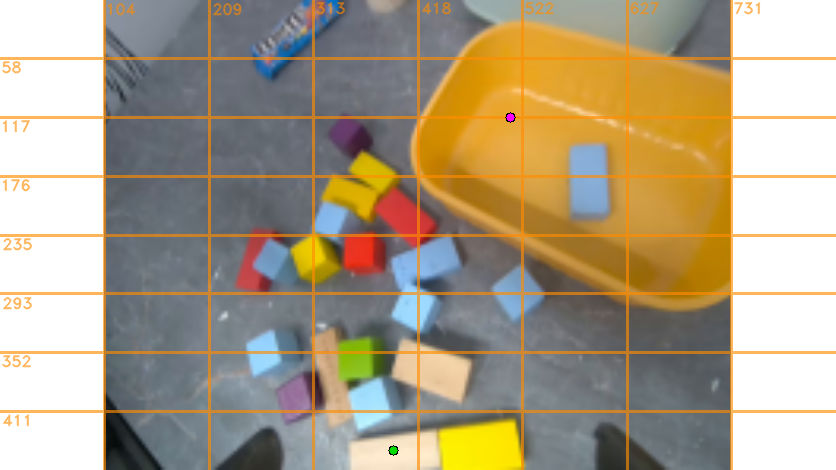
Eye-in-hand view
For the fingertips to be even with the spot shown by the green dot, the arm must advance 0.10 meters.
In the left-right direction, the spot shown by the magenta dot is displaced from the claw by 0.07 meters right.
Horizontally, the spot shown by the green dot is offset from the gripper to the left.
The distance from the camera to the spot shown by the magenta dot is 0.32 meters.
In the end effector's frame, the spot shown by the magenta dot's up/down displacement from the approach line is 0.06 meters up.
